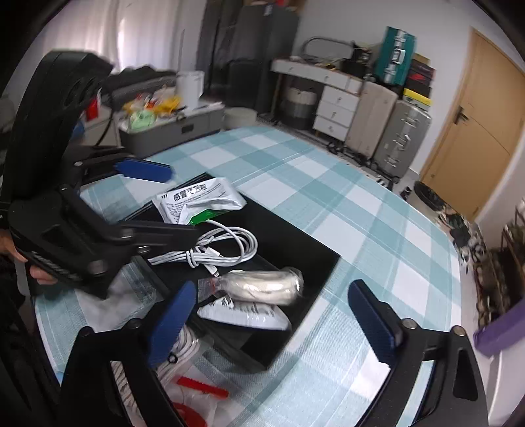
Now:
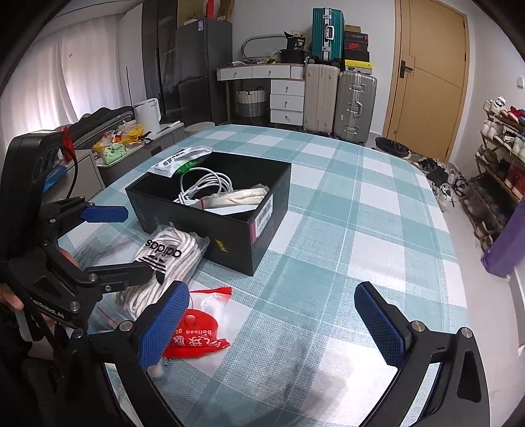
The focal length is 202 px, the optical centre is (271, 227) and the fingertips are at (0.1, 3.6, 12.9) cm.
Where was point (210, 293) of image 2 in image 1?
[204, 393]
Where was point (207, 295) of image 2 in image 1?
[200, 393]
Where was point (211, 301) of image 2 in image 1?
[204, 400]
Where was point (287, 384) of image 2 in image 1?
out of view
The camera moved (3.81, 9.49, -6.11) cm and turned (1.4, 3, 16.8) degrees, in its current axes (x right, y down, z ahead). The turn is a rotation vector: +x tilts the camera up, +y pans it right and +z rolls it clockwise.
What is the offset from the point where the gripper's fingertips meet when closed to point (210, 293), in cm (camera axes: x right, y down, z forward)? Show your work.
Same point in image 1: (204, 393)
Lens distortion: too large to triangulate
Depth by eye ≈ 17.7 cm
Right of the camera ≈ -5.8 cm
Down from the camera ≈ 6.3 cm
From the fingertips = (right, down, depth) - fingertips = (-5.8, 6.3, 17.7) - (0.1, 3.6, 12.9) = (-5.9, 2.7, 4.8) cm
Between the fingers? no
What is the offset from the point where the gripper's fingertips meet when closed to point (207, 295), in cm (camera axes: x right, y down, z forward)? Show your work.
Same point in image 1: (200, 393)
Lens distortion: too large to triangulate
Depth by eye ≈ 17.5 cm
Right of the camera ≈ -6.1 cm
Down from the camera ≈ 6.4 cm
From the fingertips = (right, down, depth) - fingertips = (-6.1, 6.4, 17.5) - (0.1, 3.6, 12.9) = (-6.2, 2.8, 4.6) cm
Between the fingers? no
